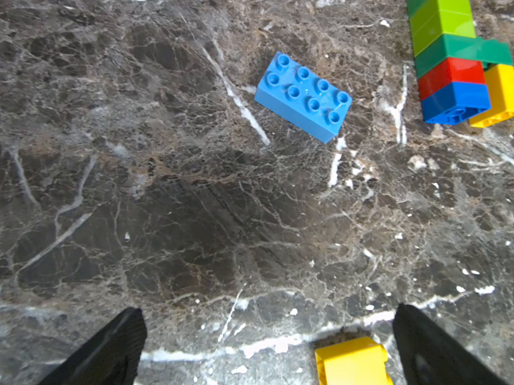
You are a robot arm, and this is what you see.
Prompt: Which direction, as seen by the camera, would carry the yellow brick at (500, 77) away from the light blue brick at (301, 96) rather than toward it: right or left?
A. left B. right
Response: B

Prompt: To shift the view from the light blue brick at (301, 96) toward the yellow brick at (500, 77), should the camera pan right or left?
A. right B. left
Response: A

